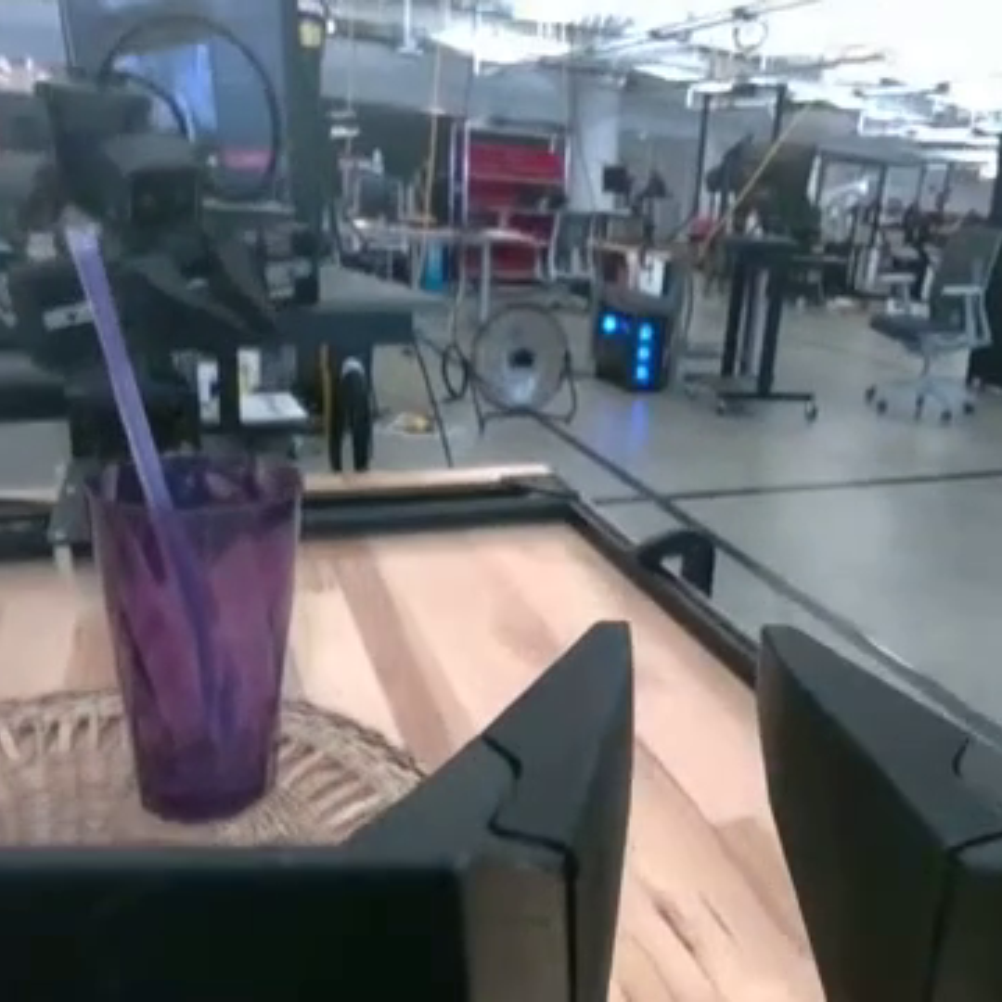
Would the left arm have the shorter reach to the blue straw, if arms stood at the photo's left and right edges? Yes
Which half of the photo would a careless crop have to discard to lose the blue straw, left or right? Left
